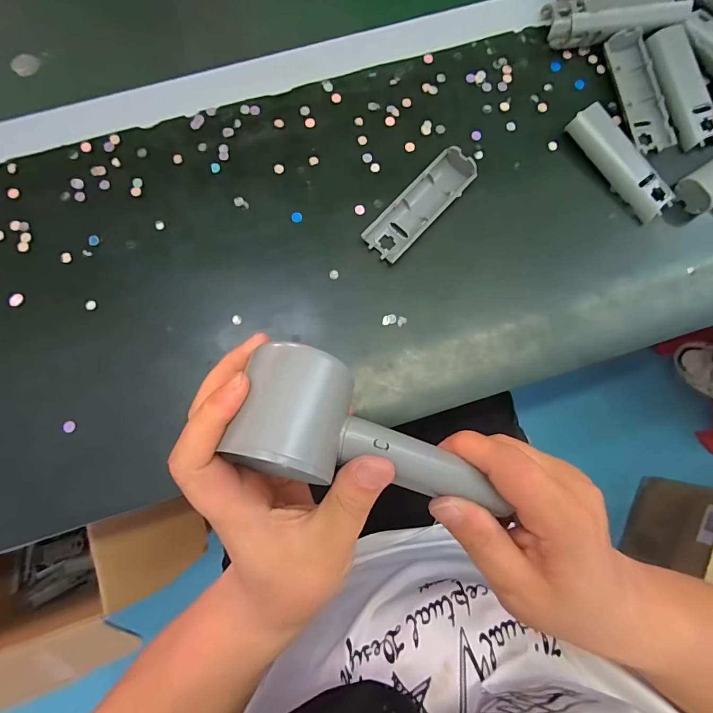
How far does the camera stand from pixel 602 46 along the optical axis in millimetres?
352

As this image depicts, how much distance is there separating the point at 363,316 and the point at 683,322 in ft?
0.85

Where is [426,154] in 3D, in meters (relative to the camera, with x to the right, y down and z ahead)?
(0.060, -0.173, 0.340)

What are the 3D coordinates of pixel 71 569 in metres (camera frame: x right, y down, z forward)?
(-0.628, 0.470, 0.879)

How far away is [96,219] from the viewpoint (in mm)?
324

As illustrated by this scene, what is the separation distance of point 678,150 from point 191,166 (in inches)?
16.61

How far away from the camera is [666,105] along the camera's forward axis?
1.129 feet

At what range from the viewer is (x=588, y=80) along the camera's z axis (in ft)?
1.17

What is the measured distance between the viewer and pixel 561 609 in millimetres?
193

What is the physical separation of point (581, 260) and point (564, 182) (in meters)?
0.07

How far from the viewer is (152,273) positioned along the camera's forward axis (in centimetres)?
31.8

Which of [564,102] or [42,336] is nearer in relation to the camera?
[42,336]

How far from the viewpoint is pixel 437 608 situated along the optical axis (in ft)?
0.98

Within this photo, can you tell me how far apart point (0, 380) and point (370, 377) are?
0.42m

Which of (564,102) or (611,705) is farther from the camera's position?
(564,102)

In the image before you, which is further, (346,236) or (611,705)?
(346,236)

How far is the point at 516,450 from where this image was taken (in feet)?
0.67

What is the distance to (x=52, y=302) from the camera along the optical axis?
1.023 feet

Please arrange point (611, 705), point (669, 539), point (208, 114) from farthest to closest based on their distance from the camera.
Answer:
point (669, 539), point (208, 114), point (611, 705)

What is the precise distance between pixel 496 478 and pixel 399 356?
0.13 m

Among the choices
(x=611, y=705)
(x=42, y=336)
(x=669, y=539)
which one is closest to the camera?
(x=611, y=705)

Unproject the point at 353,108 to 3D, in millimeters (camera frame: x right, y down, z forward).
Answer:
(-3, -215, 345)

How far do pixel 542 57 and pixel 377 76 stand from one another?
5.97 inches
